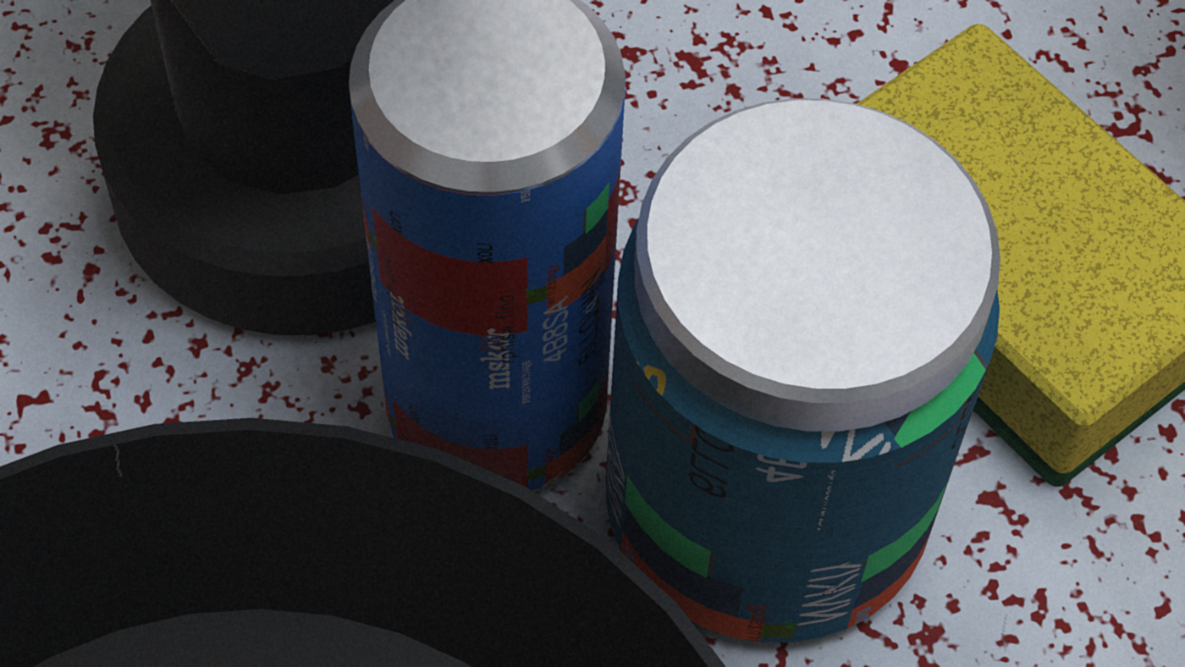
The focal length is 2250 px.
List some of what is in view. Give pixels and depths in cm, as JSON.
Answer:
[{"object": "sponge", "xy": [1058, 253], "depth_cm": 53.1}]

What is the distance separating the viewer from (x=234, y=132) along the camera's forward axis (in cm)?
51.5

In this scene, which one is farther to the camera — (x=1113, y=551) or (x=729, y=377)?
(x=1113, y=551)

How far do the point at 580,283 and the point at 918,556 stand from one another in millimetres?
109

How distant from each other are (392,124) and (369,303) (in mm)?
127

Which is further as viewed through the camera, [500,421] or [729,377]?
[500,421]

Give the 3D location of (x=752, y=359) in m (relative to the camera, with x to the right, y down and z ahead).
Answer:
(0.030, 0.005, 0.421)

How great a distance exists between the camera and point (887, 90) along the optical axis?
554 mm

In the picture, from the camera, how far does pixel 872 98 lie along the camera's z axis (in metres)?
0.553

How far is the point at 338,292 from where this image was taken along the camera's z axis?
1.753ft

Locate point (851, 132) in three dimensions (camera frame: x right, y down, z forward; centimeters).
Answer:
(5.2, -4.0, 44.9)

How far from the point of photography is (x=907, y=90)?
0.554 metres

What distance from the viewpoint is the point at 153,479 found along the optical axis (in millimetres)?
492

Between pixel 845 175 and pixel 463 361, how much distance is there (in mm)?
90

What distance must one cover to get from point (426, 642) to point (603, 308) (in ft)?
0.289

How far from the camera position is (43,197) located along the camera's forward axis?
0.572m

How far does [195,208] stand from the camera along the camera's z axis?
530 millimetres

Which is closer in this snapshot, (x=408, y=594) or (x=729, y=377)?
(x=729, y=377)
